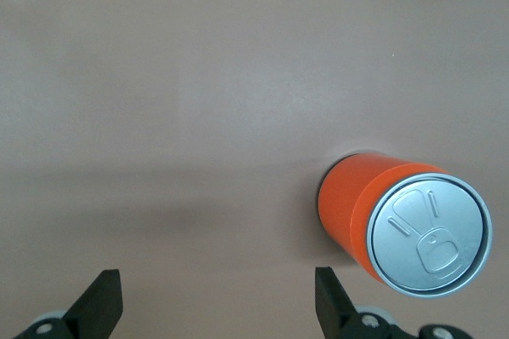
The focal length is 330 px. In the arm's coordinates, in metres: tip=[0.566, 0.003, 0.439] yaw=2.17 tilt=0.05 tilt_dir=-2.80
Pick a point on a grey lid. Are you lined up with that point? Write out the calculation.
Grey lid: at (430, 224)
Going straight down, the gripper lands at: (229, 168)
Offset right in the image ≈ 0.258 m
Offset up in the image ≈ -0.053 m
Image right, in the arm's axes = (cos(yaw), sin(yaw)) = (cos(2.17), sin(2.17)) = (-0.564, 0.826)
Image up, in the arm's axes = (-sin(yaw), cos(yaw)) = (-0.826, -0.564)
Move = offset right × image right + offset up × image up = 0.258 × (-0.564, 0.826) + (-0.053) × (-0.826, -0.564) = (-0.102, 0.243) m
New position = tip + move = (0.566, 0.003) + (-0.102, 0.243) = (0.464, 0.246) m
Length of the move = √((-0.102)² + 0.243²) = 0.264 m
Lined up (within 0.02 m)? 0.264 ≥ 0.02, so no
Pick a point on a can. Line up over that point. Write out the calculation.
Can: at (411, 221)
Going straight down, the gripper lands at: (229, 168)
Offset right in the image ≈ 0.233 m
Offset up in the image ≈ -0.049 m
Image right, in the arm's axes = (cos(yaw), sin(yaw)) = (cos(2.17), sin(2.17)) = (-0.564, 0.826)
Image up, in the arm's axes = (-sin(yaw), cos(yaw)) = (-0.826, -0.564)
Move = offset right × image right + offset up × image up = 0.233 × (-0.564, 0.826) + (-0.049) × (-0.826, -0.564) = (-0.091, 0.220) m
New position = tip + move = (0.566, 0.003) + (-0.091, 0.220) = (0.475, 0.223) m
Length of the move = √((-0.091)² + 0.220²) = 0.238 m
Lined up before moving (within 0.02 m)? 0.238 ≥ 0.02, so no
